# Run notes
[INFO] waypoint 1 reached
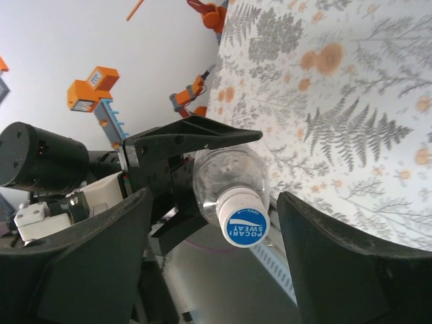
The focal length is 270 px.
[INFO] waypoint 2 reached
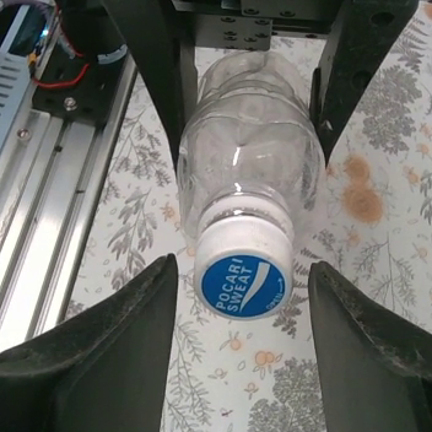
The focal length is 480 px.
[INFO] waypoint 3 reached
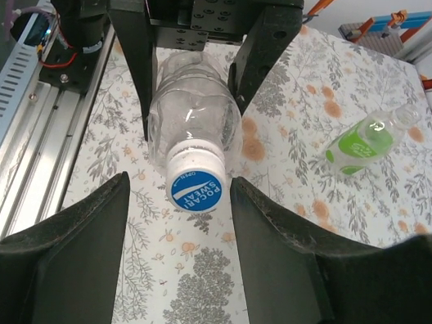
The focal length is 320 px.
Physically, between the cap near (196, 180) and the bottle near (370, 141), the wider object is the bottle.
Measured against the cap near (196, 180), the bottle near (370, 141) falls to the right in the image.
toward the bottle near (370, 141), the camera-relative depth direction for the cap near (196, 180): farther
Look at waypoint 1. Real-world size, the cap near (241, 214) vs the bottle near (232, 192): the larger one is the bottle.
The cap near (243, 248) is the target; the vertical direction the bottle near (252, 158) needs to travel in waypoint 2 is down.
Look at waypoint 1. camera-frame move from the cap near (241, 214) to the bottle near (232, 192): 0.2 inches left, 0.4 inches up and 0.8 inches forward
